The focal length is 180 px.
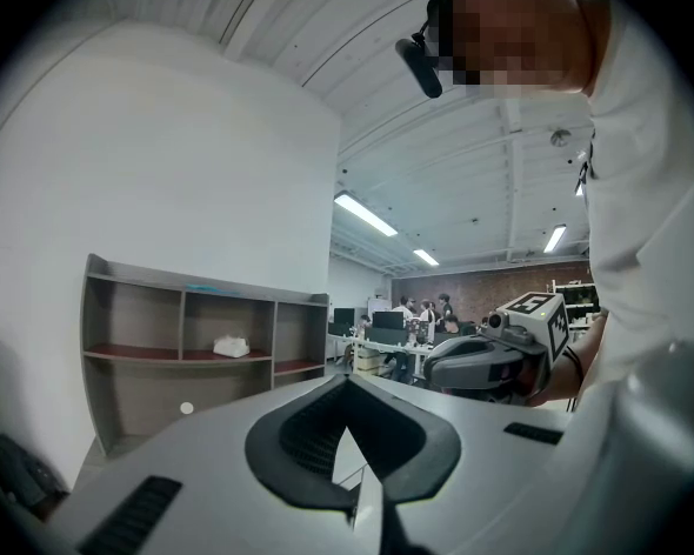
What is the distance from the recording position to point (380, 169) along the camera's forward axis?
1.93 metres

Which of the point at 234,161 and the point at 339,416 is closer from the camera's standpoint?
the point at 339,416

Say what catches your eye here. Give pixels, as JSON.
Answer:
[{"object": "wooden shelf", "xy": [132, 394]}]

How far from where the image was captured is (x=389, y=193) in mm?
2356

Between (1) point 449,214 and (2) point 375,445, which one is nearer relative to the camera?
(2) point 375,445

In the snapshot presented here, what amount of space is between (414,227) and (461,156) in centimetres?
178.7

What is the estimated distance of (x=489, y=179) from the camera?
5.630 ft

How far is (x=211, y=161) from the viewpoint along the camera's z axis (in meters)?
0.57

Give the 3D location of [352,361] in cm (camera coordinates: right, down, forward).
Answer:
(11.8, 180.0, 357.2)

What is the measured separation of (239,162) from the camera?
0.66m

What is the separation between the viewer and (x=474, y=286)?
14.475 feet

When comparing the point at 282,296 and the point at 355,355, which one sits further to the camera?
the point at 355,355

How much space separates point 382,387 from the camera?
89 mm

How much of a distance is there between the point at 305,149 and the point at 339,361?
3868 mm

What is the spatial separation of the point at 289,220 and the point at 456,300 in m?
5.16

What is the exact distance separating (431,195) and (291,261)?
91.43 inches

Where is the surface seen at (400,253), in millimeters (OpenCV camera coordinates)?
(1443, -657, 4689)

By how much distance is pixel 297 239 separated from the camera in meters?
0.87
